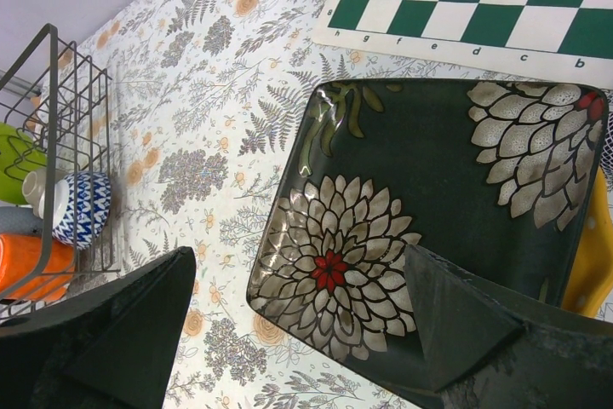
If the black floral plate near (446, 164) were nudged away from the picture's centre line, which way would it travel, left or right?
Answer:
right
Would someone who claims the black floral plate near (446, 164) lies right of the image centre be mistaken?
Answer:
no
